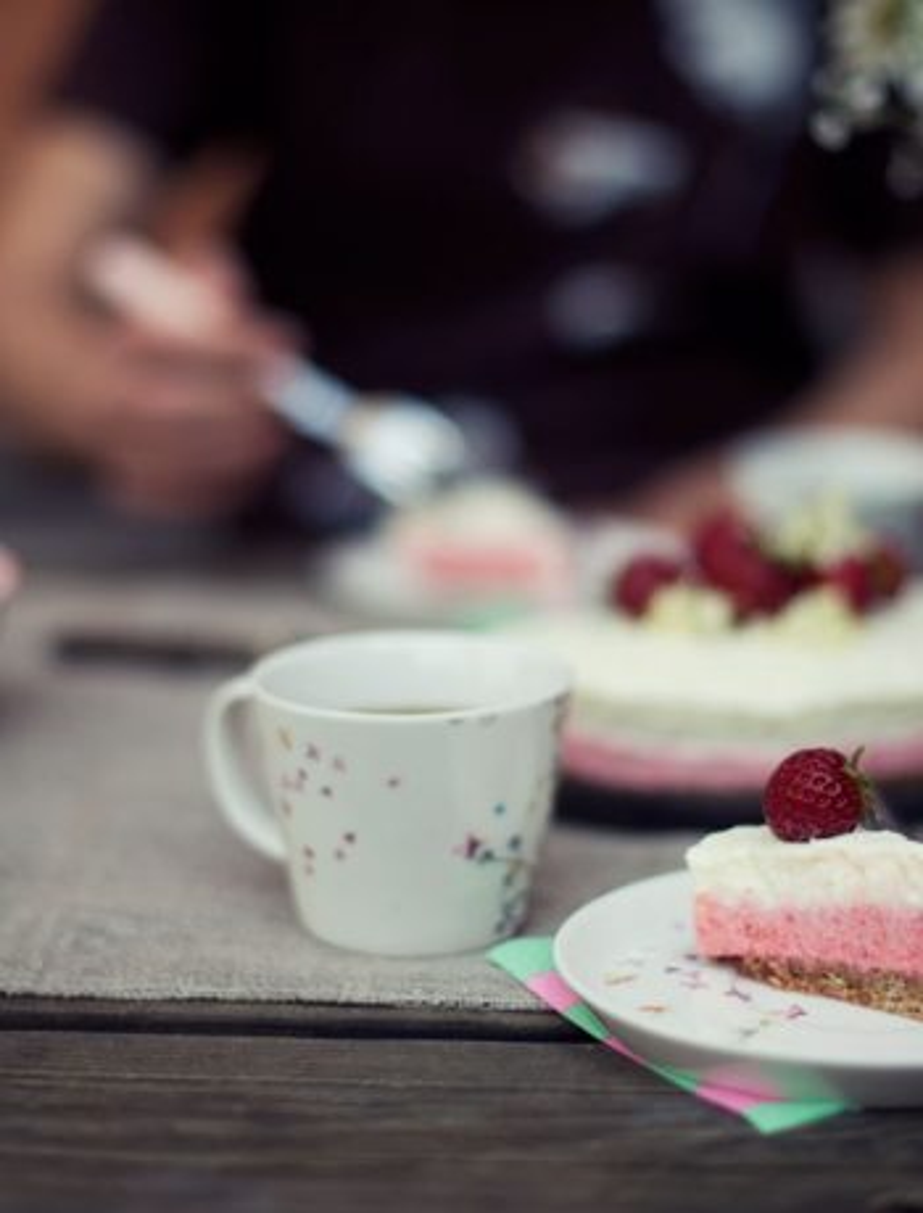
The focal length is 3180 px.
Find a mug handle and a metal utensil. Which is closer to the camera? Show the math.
Mug handle: at (236, 773), depth ≈ 96.9 cm
Metal utensil: at (296, 386), depth ≈ 146.7 cm
Comparison: 96.9 < 146.7
Closer: mug handle
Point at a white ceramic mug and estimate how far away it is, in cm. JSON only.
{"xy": [396, 781], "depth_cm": 89.0}
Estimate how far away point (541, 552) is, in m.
1.300
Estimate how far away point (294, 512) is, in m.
1.676
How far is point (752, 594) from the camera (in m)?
1.062
